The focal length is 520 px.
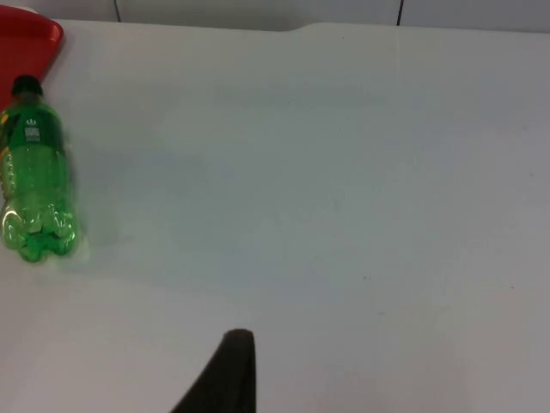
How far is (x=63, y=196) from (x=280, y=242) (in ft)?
0.661

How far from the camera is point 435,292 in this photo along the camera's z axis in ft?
1.488

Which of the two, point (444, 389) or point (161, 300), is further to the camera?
point (161, 300)

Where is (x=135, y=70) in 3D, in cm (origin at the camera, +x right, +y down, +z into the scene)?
(-17.5, -19.1, 66.5)

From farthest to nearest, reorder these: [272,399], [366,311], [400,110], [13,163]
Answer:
[400,110]
[13,163]
[366,311]
[272,399]

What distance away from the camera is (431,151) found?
1.863 ft

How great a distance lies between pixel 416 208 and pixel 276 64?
0.924 ft

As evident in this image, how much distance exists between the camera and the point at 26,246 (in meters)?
0.456

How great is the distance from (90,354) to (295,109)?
1.149 ft

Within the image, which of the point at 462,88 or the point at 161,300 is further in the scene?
the point at 462,88

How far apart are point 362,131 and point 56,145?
320 millimetres

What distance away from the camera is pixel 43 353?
42.0 cm

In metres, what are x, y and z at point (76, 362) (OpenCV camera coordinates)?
(-0.155, 0.111, 0.415)

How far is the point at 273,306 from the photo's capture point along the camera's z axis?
0.445 meters

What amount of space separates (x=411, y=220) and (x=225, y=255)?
0.181 metres

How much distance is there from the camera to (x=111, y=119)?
0.604 meters

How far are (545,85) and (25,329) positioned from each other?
0.624 m

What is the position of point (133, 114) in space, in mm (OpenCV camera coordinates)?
(-162, -123, 608)

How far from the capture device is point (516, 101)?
24.46 inches

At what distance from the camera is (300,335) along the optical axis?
1.403 feet

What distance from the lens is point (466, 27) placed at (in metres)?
0.723

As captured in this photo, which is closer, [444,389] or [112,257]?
[444,389]

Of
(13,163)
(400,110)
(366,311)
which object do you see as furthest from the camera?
(400,110)
